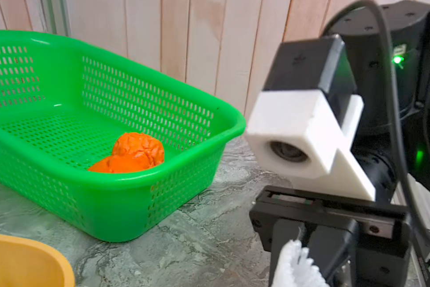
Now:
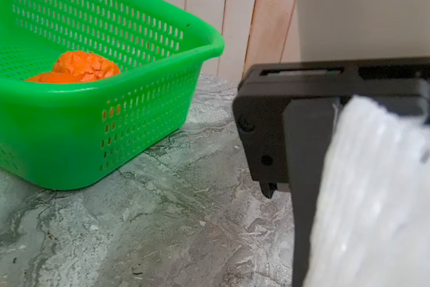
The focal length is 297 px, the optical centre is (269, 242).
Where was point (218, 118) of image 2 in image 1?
[239, 176]
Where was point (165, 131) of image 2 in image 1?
[195, 192]
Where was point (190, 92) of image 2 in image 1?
[217, 161]
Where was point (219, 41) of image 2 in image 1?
[241, 123]
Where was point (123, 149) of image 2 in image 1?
[163, 209]
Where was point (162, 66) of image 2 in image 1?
[196, 152]
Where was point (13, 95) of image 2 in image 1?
[95, 184]
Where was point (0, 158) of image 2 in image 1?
[73, 218]
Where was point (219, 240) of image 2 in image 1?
[235, 285]
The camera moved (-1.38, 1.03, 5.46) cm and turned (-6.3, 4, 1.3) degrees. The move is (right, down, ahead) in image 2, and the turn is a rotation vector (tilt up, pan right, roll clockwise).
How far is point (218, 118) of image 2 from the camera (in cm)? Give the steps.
Match in image 1: (239, 176)
Lens distortion: small, but non-square pixels can throw off triangulation
Estimated depth ≈ 40.5 cm
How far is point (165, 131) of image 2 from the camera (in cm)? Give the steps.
Match in image 1: (195, 192)
Lens distortion: small, but non-square pixels can throw off triangulation
Estimated depth ≈ 32.0 cm
